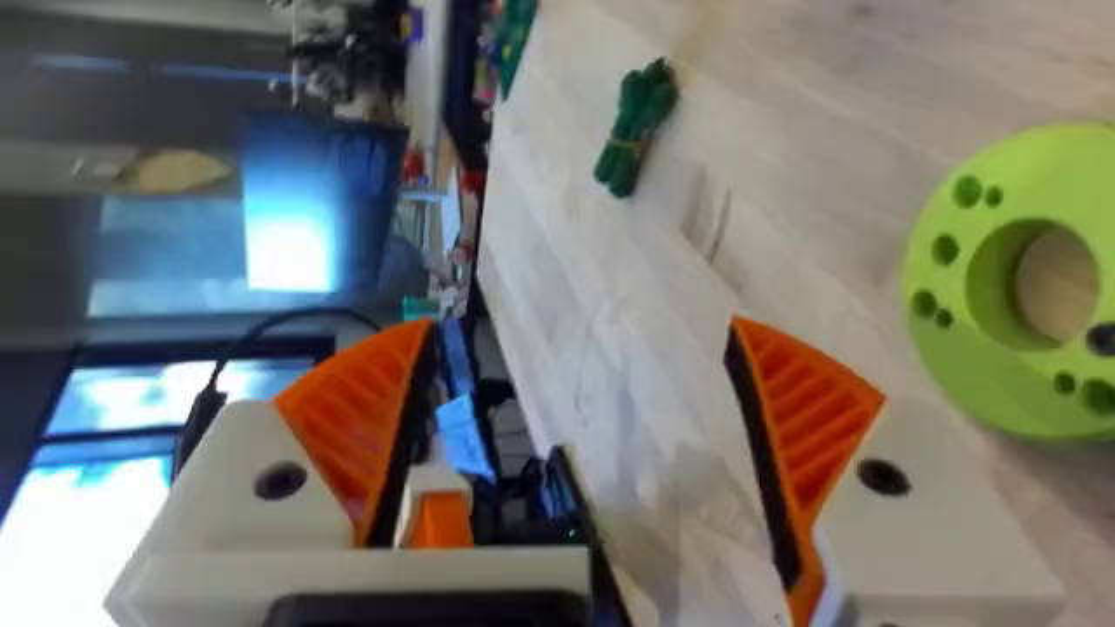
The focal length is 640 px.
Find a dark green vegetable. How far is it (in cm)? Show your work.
Position in the image: (635, 121)
Endpoints: (604, 183), (664, 59)
Size in the image = sqrt((664 - 604)^2 + (183 - 59)^2) = 138 px
Physical size: about 9.2 cm
Depth = focal length * physical size / size in the image = 640 * 9.2 / 138 = 42.7 cm
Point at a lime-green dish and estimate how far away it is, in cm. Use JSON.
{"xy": [1028, 323], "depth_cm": 20.0}
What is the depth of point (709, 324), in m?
0.378
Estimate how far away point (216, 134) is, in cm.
288.3
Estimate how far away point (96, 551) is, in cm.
263.7
